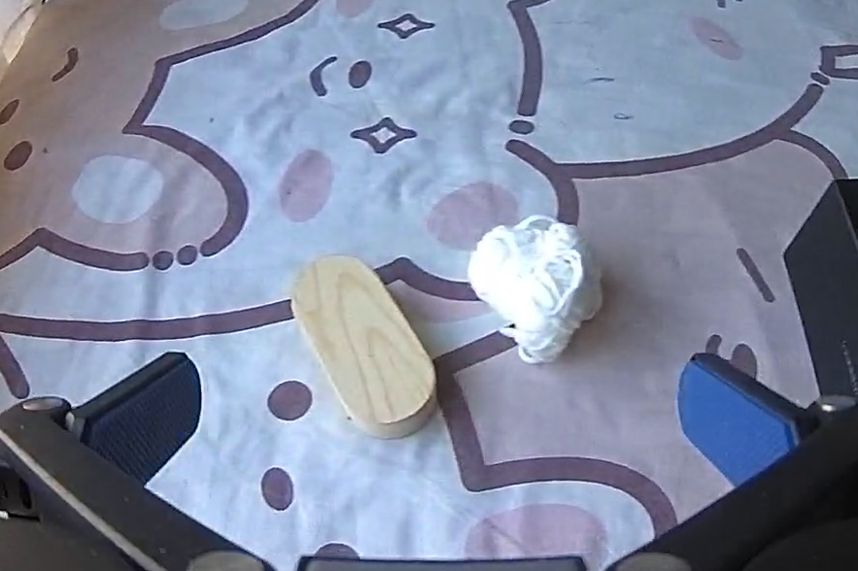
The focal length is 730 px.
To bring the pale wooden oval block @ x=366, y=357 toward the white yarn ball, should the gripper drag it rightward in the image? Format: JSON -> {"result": "yes"}
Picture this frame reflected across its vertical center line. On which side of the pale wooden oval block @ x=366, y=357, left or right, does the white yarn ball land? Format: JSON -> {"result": "left"}
